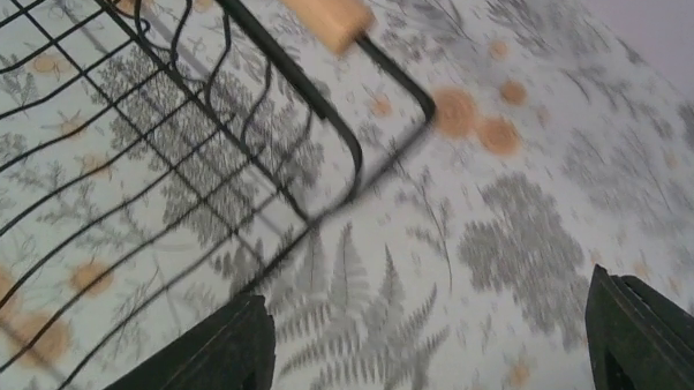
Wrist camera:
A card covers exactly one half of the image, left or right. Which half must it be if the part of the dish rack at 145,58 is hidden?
left
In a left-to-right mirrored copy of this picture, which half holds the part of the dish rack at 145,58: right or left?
right
